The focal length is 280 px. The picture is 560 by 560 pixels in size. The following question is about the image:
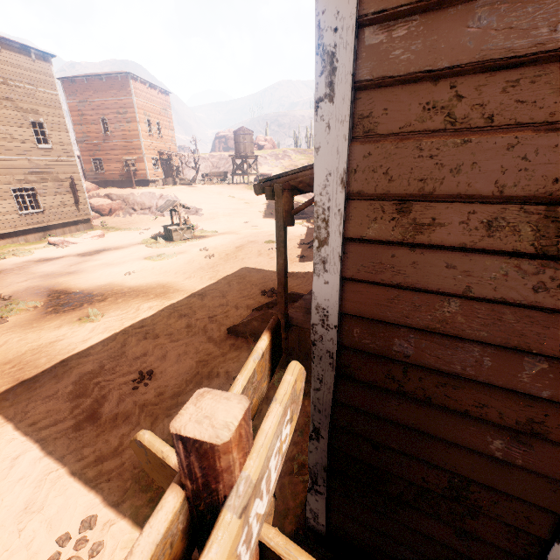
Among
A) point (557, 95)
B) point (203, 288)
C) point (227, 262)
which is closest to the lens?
point (557, 95)

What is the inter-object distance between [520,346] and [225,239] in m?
16.7

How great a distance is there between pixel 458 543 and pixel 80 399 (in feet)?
19.7

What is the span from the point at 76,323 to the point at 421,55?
9.54 metres

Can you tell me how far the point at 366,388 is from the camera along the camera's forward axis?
1.69 meters

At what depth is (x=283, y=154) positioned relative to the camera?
2005 inches

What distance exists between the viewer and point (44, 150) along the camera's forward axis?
1812 cm

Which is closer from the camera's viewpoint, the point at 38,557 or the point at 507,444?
the point at 507,444

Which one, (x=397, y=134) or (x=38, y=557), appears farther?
(x=38, y=557)

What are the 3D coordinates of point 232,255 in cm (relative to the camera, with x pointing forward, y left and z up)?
(1384, 236, 123)

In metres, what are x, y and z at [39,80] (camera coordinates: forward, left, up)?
(17.53, 15.04, 12.46)

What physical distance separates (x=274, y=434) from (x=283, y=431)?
0.39ft

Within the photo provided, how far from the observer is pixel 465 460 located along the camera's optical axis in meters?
1.53

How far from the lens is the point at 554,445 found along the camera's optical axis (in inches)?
51.3

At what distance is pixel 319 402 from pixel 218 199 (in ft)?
94.6

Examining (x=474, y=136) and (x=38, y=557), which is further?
(x=38, y=557)

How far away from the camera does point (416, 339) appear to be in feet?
4.72

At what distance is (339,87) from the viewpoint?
3.93ft

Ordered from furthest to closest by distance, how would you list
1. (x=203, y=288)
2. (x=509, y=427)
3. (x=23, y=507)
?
(x=203, y=288), (x=23, y=507), (x=509, y=427)

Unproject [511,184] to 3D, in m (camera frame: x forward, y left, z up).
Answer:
(1.05, -0.87, 0.36)

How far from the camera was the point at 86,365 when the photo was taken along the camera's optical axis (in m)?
6.18

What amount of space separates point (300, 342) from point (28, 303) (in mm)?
9124

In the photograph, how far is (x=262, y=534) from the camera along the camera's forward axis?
3.07 ft
